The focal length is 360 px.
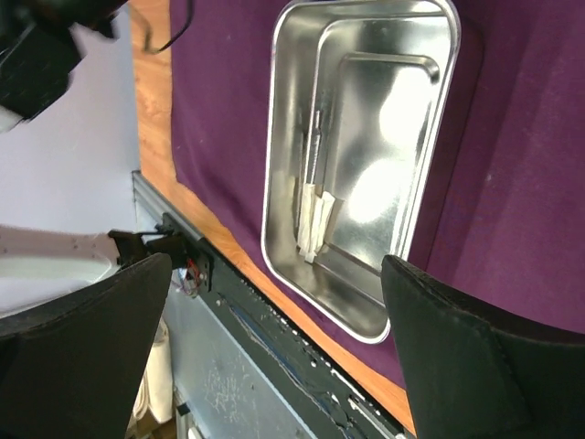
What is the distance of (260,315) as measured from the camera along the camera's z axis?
49.3 cm

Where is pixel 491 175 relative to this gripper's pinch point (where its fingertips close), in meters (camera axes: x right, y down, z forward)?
(0.131, -0.046, 0.070)

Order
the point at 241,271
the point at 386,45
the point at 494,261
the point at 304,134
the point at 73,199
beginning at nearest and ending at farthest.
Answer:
the point at 494,261, the point at 386,45, the point at 304,134, the point at 241,271, the point at 73,199

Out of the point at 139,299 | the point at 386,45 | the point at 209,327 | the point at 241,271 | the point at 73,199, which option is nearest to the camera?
the point at 139,299

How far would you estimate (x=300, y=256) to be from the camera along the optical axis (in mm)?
377

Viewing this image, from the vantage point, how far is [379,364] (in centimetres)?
30.6

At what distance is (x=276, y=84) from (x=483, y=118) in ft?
0.533

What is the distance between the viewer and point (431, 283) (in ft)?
0.360

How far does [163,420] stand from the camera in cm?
93.6

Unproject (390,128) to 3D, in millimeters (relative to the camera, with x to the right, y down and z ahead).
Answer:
(77, -67, 270)

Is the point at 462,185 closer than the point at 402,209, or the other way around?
the point at 462,185

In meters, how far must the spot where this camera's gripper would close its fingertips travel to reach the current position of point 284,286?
0.252

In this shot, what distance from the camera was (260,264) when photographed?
42.8cm

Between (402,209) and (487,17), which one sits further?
(402,209)

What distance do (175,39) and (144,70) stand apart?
17.3 cm

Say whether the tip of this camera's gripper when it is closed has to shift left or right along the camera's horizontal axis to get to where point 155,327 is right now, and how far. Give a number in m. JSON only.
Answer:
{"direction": "left", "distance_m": 0.045}

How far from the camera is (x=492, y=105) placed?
0.211m

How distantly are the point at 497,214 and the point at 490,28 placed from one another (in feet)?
0.359

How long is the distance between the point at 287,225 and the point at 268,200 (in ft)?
0.143

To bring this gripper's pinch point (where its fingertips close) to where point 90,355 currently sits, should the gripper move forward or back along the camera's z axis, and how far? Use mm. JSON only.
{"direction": "back", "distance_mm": 58}

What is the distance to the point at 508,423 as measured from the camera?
6.8 centimetres

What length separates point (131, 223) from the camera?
2.959 ft

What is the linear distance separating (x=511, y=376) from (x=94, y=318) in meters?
0.096

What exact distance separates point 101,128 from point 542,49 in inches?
31.32

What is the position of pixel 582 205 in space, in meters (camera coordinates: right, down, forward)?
(0.155, -0.006, 0.186)

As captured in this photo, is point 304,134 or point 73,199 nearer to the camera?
point 304,134

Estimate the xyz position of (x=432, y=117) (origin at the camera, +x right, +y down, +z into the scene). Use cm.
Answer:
(7.8, -5.4, 19.3)
